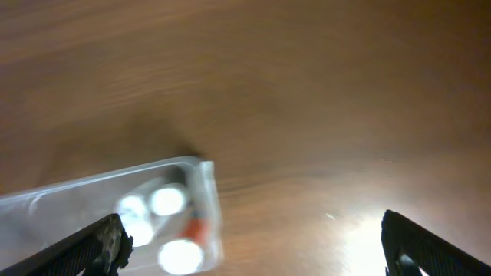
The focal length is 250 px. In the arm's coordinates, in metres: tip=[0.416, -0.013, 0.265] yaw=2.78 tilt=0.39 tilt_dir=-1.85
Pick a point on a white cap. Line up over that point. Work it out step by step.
White cap: at (181, 254)
Spot straight below the gripper: (250, 153)
Offset right in the picture ≈ -0.063 m
Offset up in the picture ≈ -0.082 m
Picture right, in the arm's axes = (cos(yaw), sin(yaw)) = (cos(2.78), sin(2.78)) = (-0.935, 0.354)
Picture up, in the arm's axes = (-sin(yaw), cos(yaw)) = (-0.354, -0.935)
Move = offset right · picture right + offset up · picture up = -0.063 · (-0.935, 0.354) + (-0.082) · (-0.354, -0.935) = (0.088, 0.054) m
Goal = tip + move = (0.416, -0.013) + (0.088, 0.054) = (0.504, 0.041) m
Distance to move = √(0.088² + 0.054²) = 0.103 m
Lined up to begin with (within 0.02 m)? 0.103 ≥ 0.02, so no
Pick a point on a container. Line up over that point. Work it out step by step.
Container: at (44, 213)
Spot straight below the gripper: (250, 153)
Offset right in the picture ≈ -0.323 m
Offset up in the picture ≈ -0.100 m
Picture right, in the arm's axes = (cos(yaw), sin(yaw)) = (cos(2.78), sin(2.78)) = (-0.935, 0.354)
Picture up, in the arm's axes = (-sin(yaw), cos(yaw)) = (-0.354, -0.935)
Move = offset right · picture right + offset up · picture up = -0.323 · (-0.935, 0.354) + (-0.100) · (-0.354, -0.935) = (0.337, -0.021) m
Goal = tip + move = (0.416, -0.013) + (0.337, -0.021) = (0.753, -0.034) m
Distance to move = √(0.337² + (-0.021)²) = 0.338 m
Lined up to begin with (within 0.02 m)? 0.338 ≥ 0.02, so no
